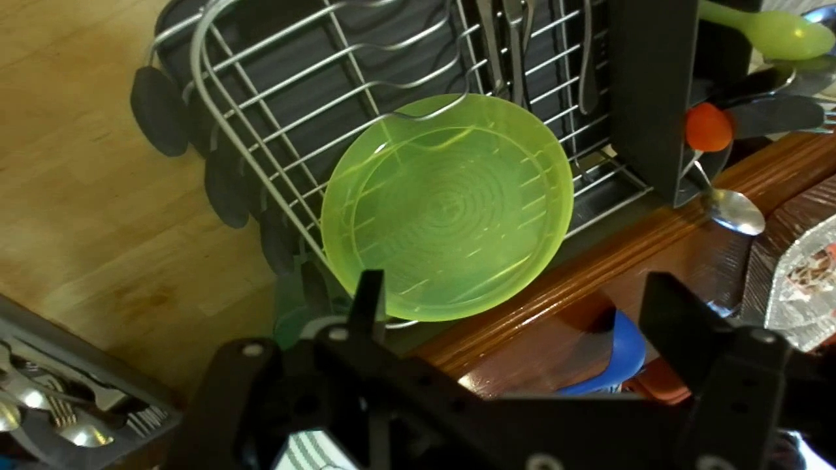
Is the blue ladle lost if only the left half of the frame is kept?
yes
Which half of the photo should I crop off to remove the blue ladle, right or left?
right
